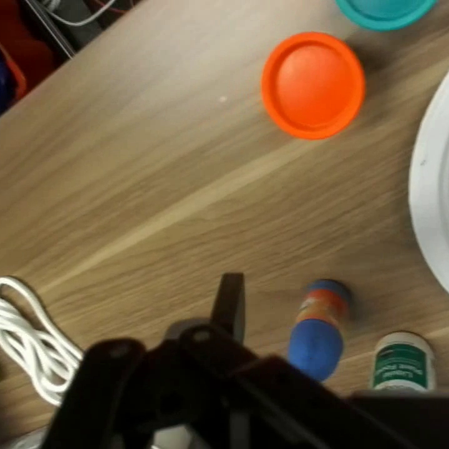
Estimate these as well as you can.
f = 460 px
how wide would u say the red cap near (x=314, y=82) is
5.1 cm
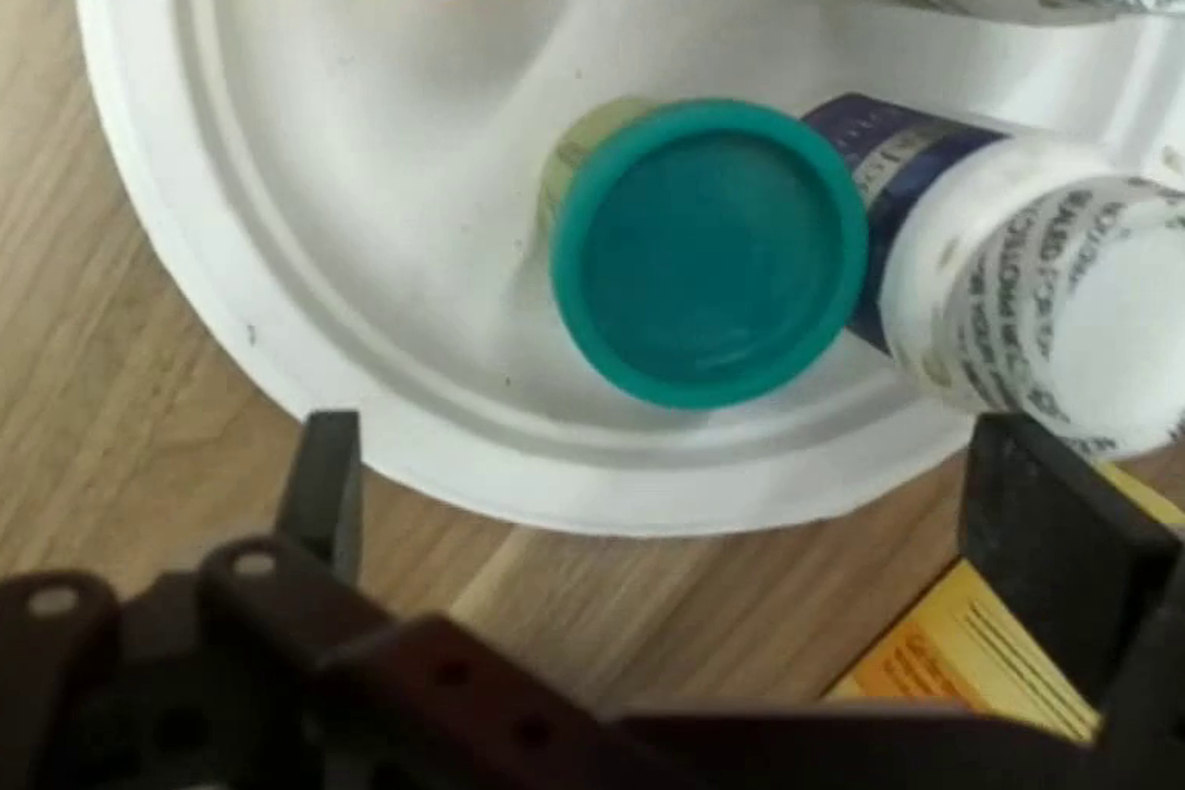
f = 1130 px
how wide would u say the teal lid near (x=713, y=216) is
5.0 cm
